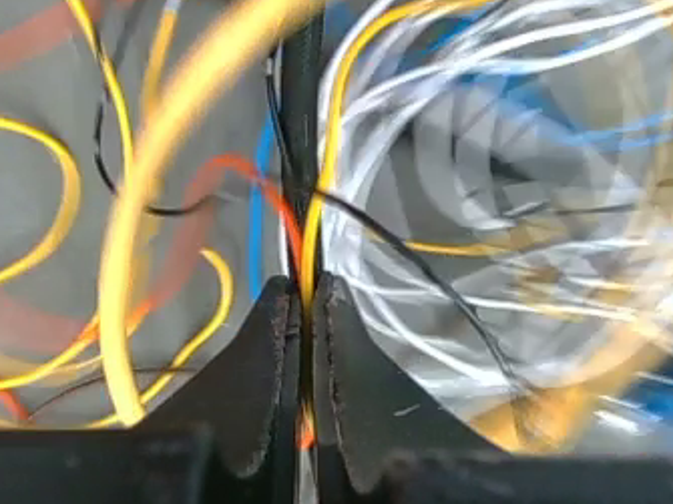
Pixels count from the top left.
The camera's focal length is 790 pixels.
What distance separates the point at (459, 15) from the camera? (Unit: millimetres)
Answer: 202 mm
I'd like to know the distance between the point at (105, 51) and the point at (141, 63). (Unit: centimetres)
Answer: 1.0 cm
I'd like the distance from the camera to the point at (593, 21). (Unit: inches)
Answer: 8.2 in
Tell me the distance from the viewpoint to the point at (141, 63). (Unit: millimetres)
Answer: 199 mm
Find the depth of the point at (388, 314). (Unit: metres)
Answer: 0.225 m
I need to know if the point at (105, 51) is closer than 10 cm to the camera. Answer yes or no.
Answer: no
